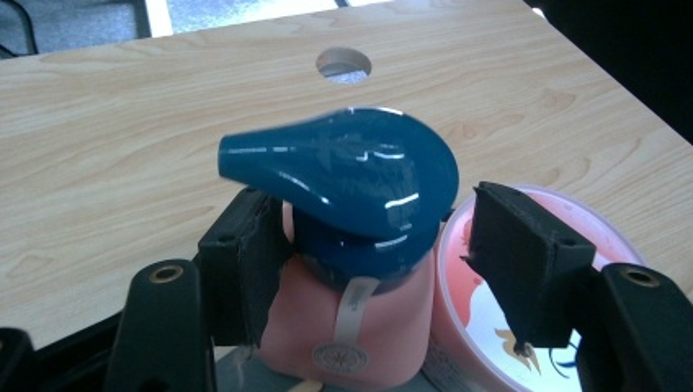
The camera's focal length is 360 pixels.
How far back from the lens is the point at (492, 222), in inches? Format: JSON

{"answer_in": 3.7}

How far off is the point at (53, 316) from whoever took this picture, in inches? Format: JSON

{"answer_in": 7.3}

between the point at (489, 61) and the point at (28, 147) which is further from camera
Format: JSON

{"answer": "point at (489, 61)"}

Taking depth into account, what's the distance between the point at (210, 56) and the point at (53, 316), in inches? Format: JSON

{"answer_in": 8.8}

